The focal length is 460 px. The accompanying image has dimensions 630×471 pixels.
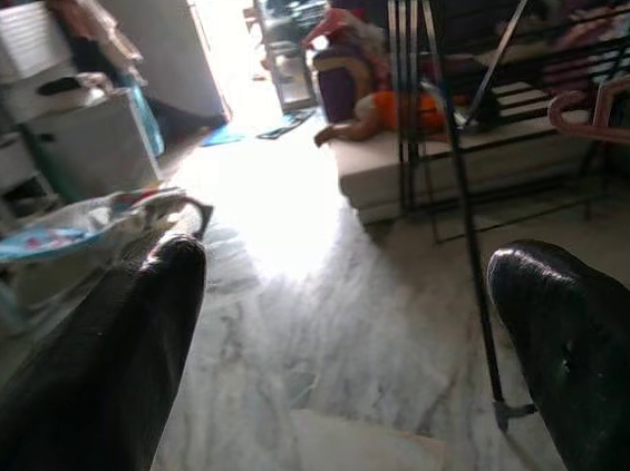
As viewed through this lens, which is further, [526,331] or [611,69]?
[611,69]

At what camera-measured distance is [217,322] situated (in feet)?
4.233

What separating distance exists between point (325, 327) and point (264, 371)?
0.621 feet

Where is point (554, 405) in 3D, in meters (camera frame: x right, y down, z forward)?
(0.043, 0.030, 0.079)

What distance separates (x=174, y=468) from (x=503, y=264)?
1017 mm

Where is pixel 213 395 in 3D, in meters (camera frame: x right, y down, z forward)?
(-0.240, 0.380, 1.071)

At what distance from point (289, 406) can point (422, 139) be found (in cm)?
74.6

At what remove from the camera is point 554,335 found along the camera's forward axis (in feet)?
0.256

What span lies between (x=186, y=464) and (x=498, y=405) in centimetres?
63.4

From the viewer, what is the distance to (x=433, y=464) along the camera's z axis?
2.702 ft

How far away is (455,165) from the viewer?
761mm

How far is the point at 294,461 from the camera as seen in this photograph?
35.01 inches

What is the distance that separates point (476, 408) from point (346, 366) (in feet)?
0.983

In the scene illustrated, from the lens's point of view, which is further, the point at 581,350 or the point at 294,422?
the point at 294,422

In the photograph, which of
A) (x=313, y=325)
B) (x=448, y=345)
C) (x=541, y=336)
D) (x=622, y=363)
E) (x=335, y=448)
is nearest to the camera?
(x=622, y=363)

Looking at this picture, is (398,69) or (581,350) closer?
(581,350)

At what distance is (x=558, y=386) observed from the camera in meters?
0.078

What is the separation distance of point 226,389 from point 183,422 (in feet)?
0.387

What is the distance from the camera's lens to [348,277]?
132.7cm

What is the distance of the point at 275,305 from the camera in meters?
1.298

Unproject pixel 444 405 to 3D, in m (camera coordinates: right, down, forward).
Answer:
(0.264, 0.348, 0.914)

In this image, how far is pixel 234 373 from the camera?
111.3 centimetres

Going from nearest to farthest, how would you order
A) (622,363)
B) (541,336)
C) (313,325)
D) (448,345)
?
(622,363) → (541,336) → (448,345) → (313,325)
